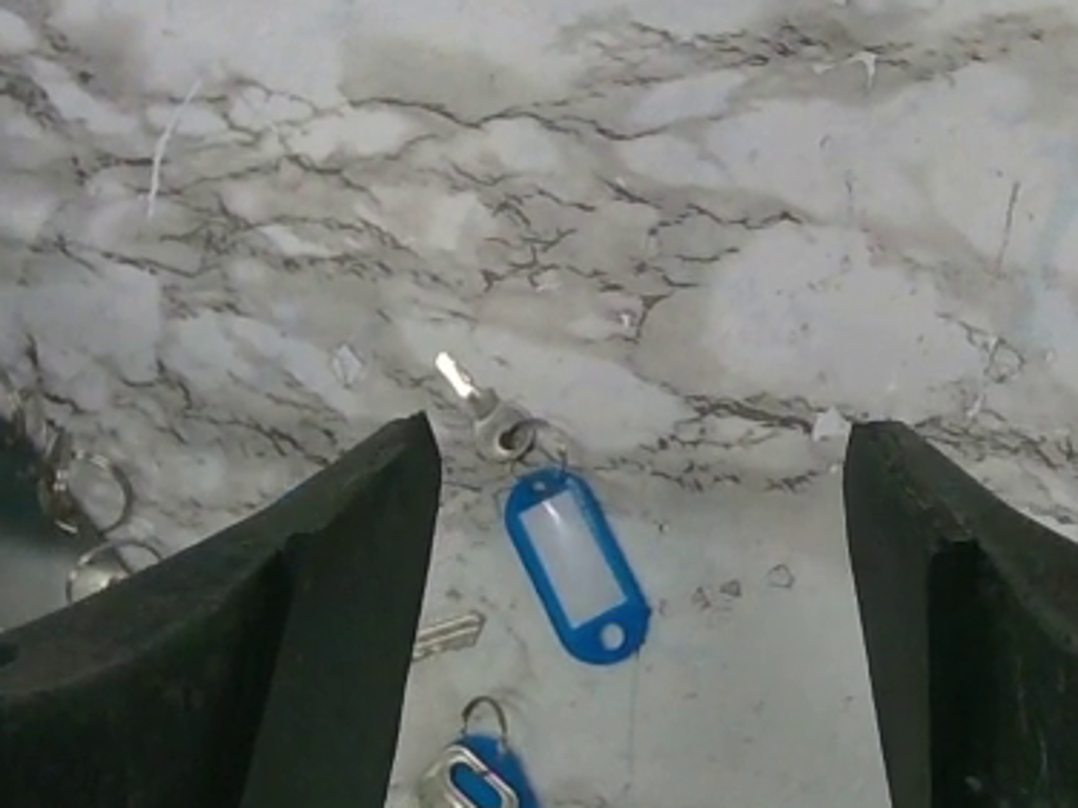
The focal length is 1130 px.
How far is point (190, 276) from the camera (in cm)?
29.8
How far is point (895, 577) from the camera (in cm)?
11.6
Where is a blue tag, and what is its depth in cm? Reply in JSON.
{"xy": [560, 531], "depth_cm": 27.0}
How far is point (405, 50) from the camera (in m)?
0.301
